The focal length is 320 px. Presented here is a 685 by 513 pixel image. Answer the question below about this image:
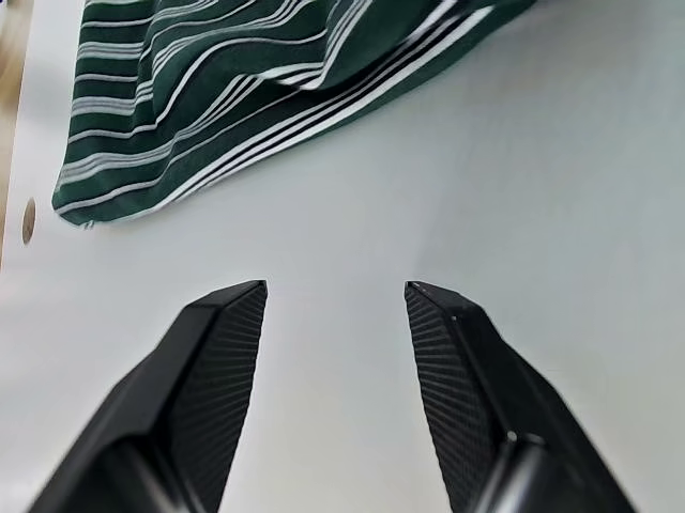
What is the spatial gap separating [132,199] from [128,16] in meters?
0.137

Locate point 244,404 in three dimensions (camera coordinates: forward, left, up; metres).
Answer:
(0.081, 0.025, -0.032)

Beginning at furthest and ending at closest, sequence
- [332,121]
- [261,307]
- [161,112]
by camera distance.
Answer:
[161,112] → [332,121] → [261,307]

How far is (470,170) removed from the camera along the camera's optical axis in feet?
0.376

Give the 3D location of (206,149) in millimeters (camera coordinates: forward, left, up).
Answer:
(182, 78, 71)

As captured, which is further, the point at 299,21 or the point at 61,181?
the point at 61,181

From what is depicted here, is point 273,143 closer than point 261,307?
No

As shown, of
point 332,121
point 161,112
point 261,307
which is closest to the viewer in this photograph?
point 261,307

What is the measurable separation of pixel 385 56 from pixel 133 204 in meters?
0.192

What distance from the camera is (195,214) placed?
0.191 m

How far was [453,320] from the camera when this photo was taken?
66 mm

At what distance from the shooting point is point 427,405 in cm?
8.3

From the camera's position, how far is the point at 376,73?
12.4 centimetres

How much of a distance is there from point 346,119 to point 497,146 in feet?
0.202

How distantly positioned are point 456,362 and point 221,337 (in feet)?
0.157

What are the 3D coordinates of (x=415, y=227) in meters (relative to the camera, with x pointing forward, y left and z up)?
(0.120, -0.026, 0.018)

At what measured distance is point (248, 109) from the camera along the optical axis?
163mm

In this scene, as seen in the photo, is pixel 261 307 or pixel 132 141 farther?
pixel 132 141

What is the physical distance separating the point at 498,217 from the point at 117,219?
0.818 feet

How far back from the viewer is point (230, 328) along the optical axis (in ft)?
0.240

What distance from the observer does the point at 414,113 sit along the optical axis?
0.408 ft

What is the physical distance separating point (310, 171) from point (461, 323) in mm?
107

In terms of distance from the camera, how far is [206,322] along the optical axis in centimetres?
6.6
